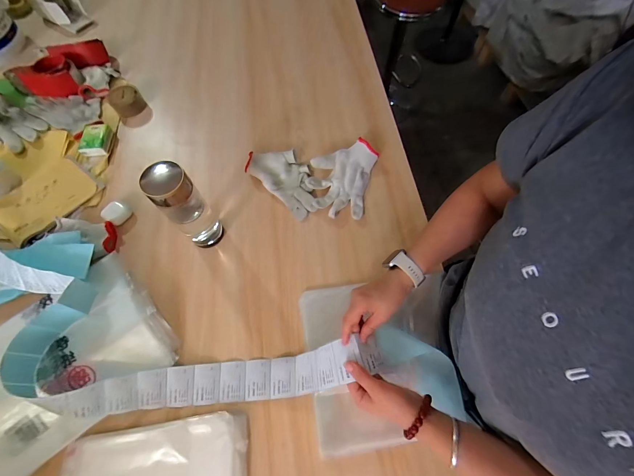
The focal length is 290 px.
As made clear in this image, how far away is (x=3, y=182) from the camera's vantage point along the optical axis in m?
0.604

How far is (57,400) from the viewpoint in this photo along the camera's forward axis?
1.278 feet

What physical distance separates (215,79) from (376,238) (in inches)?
24.88

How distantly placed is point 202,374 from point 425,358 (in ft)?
1.157

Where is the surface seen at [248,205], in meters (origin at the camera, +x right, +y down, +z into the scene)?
(-0.147, -0.070, 0.613)

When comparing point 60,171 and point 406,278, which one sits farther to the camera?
point 60,171

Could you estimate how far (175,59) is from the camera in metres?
0.816

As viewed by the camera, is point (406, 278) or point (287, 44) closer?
point (406, 278)

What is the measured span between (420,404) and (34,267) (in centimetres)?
61.4

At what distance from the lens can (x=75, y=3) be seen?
2.734 feet

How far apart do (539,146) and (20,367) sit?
2.278 feet

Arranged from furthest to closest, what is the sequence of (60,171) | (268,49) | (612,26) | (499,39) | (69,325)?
1. (499,39)
2. (612,26)
3. (268,49)
4. (60,171)
5. (69,325)

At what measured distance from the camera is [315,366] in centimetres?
44.2

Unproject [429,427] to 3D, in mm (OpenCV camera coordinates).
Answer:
(137, 229, 348)

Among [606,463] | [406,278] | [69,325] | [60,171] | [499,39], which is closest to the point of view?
[606,463]

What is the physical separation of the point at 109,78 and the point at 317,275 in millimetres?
731

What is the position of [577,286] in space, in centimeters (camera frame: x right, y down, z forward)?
(18.6, 3.5, 20.5)

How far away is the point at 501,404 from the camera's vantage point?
248 mm

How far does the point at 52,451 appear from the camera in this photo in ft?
1.360

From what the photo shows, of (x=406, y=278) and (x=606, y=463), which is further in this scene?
(x=406, y=278)

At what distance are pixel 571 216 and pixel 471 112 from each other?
173.0cm

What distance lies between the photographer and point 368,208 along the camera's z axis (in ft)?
1.950

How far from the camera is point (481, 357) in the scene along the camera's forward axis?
0.273 m
